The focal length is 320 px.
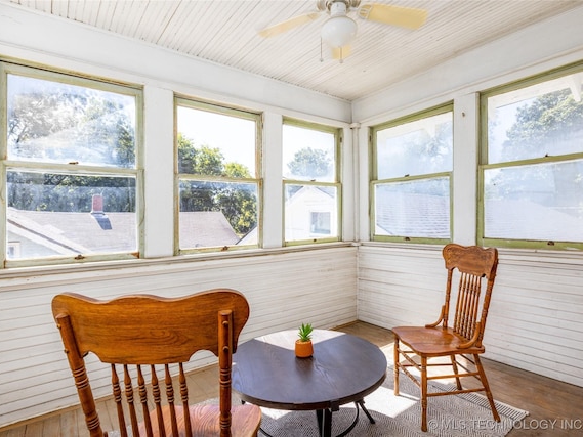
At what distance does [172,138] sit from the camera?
9.62 feet

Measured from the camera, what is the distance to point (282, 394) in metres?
1.53

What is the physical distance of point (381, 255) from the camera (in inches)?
158

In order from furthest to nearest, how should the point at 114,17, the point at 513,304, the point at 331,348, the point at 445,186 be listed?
1. the point at 445,186
2. the point at 513,304
3. the point at 114,17
4. the point at 331,348

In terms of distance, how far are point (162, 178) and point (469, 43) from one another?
313 cm

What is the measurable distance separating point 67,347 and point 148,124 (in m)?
2.26

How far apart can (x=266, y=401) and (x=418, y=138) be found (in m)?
3.27

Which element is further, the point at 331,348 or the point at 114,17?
the point at 114,17

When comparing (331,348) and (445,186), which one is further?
(445,186)

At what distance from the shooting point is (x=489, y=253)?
2.30 meters

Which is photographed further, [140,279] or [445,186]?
[445,186]

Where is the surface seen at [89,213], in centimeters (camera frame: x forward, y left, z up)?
(256, 162, 4)

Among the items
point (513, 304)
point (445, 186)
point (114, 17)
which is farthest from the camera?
point (445, 186)

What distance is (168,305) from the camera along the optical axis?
94cm

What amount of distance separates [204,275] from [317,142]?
2.19m

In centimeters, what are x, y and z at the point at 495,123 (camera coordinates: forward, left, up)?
(309, -195, 91)

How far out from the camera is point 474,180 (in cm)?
317

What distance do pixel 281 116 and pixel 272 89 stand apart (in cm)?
31

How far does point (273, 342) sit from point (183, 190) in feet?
5.52

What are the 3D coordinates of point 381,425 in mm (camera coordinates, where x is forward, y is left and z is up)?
(2132, -596, -1369)

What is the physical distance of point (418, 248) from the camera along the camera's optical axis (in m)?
3.63

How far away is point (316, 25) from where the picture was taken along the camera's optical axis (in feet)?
8.57

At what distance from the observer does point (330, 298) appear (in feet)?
13.2
